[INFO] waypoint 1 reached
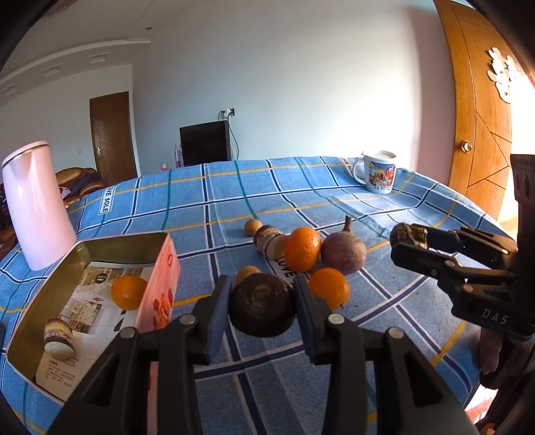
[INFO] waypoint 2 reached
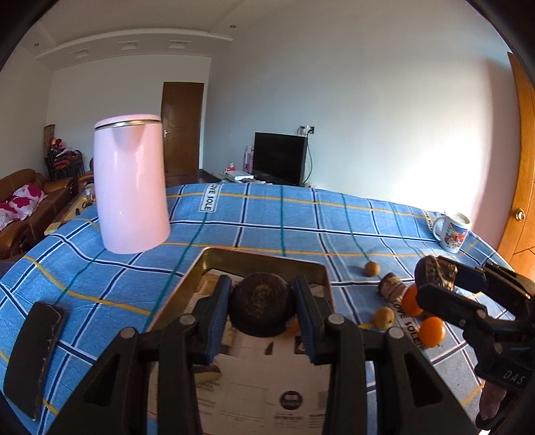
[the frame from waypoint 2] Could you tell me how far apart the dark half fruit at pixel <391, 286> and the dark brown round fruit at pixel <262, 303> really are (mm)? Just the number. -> 214
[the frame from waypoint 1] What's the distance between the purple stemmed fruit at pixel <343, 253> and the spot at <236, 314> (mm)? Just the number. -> 126
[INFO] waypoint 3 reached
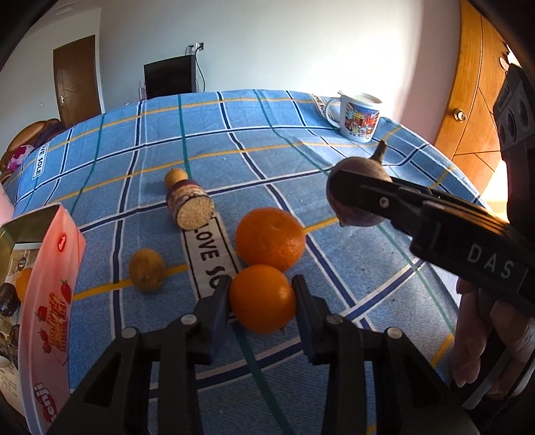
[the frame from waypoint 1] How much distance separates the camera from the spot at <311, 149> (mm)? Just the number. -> 1281
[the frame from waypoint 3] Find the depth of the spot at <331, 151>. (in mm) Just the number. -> 294
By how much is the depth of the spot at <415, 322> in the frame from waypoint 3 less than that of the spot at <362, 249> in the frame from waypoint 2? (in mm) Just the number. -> 245
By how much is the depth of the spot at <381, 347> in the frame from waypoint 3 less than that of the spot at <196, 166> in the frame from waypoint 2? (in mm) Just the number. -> 4150
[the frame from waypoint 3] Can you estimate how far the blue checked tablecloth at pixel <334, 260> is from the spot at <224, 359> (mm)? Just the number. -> 107
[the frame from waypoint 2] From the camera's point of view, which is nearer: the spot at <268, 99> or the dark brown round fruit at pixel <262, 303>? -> dark brown round fruit at pixel <262, 303>
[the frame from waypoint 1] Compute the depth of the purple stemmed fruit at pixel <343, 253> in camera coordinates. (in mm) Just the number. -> 185
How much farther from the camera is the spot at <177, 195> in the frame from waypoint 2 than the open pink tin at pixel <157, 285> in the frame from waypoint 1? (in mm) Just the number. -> 287
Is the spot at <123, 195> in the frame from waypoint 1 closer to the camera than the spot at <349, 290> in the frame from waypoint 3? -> no
